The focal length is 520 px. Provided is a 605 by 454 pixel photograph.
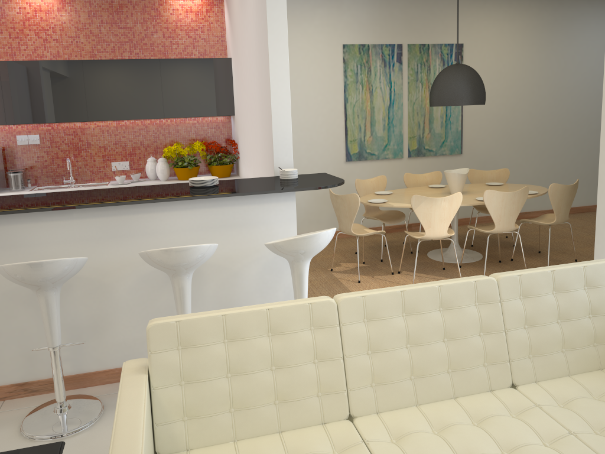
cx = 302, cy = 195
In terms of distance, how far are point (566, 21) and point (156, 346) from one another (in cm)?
762

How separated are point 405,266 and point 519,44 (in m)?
3.86

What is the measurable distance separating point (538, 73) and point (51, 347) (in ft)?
23.3

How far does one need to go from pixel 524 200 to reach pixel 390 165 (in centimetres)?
223

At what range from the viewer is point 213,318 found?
2.10m

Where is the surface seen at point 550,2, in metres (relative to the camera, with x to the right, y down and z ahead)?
(3.51, -2.74, 7.38)

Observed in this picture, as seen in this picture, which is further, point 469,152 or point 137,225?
point 469,152

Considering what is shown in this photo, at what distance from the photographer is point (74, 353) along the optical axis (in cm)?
336

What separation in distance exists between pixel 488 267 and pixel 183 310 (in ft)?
12.0

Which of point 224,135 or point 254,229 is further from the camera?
point 224,135

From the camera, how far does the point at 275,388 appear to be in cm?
212

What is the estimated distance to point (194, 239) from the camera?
3453mm

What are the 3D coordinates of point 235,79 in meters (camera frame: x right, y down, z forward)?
(-0.75, -1.31, 5.86)

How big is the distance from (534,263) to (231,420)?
178 inches

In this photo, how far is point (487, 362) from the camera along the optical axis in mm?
2367

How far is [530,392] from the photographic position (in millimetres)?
2322

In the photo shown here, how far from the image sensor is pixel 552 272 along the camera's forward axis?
8.20ft

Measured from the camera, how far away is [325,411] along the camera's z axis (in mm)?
2156

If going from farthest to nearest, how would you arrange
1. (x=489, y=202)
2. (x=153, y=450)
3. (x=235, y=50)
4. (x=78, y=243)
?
(x=235, y=50) → (x=489, y=202) → (x=78, y=243) → (x=153, y=450)

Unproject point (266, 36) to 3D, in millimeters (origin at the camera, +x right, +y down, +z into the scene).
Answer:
(-275, -1230, 4030)

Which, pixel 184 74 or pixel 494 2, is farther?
pixel 494 2

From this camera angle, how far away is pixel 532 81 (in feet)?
24.6

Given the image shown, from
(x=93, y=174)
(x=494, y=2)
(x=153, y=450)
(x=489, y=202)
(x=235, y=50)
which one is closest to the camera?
(x=153, y=450)
